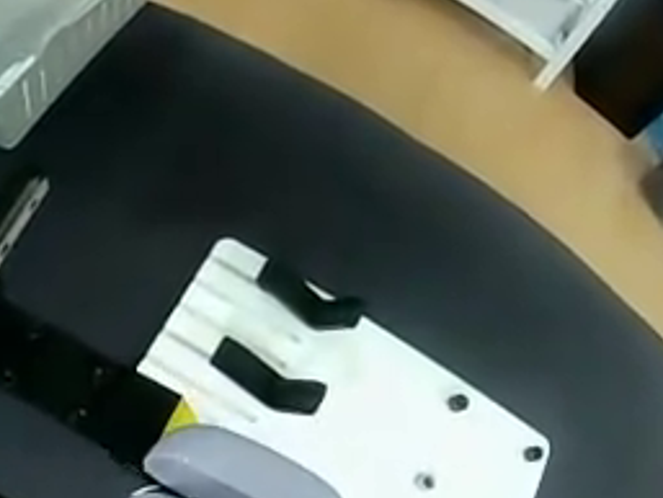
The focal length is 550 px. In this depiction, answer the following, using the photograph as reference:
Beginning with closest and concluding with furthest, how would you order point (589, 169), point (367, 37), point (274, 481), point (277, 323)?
point (274, 481) < point (277, 323) < point (367, 37) < point (589, 169)

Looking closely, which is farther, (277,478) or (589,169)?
(589,169)

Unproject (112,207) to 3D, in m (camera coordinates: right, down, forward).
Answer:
(-0.149, -0.031, 0.355)

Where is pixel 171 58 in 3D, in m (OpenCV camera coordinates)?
(-0.125, -0.166, 0.433)

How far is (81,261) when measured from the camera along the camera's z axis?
331mm

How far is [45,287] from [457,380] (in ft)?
0.957

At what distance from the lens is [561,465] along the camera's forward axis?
39.2 centimetres

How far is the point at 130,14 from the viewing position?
0.434 metres

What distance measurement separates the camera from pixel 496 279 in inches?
17.27

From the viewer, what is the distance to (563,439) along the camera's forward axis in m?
0.402

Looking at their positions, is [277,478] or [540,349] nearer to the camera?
[277,478]

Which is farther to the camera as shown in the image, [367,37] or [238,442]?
[367,37]

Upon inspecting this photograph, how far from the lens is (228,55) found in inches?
17.86

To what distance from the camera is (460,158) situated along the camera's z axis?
5.158 ft

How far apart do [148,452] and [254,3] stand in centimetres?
172.6

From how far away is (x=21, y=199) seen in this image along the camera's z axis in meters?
0.127

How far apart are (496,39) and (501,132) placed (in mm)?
506

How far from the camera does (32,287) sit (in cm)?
31.3

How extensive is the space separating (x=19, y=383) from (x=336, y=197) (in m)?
0.325

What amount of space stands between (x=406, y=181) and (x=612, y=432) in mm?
283

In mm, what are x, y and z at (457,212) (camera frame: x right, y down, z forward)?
(108, -32, 455)

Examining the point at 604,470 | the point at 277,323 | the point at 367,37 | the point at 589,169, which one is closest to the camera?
the point at 277,323

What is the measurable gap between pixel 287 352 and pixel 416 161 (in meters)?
0.211
